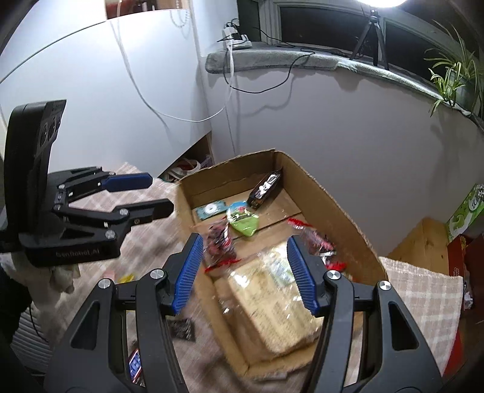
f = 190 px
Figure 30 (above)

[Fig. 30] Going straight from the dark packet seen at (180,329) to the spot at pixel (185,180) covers 20 cm.
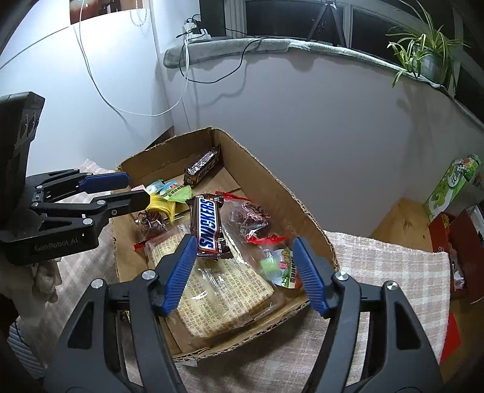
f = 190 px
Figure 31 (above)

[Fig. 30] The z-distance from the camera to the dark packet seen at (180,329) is 16 cm.
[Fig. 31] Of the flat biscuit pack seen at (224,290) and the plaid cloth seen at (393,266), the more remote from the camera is the plaid cloth.
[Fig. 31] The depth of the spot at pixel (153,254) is 16 cm.
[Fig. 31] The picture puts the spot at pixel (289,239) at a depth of 19 cm.
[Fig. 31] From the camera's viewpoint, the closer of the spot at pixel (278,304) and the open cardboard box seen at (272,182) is the spot at pixel (278,304).
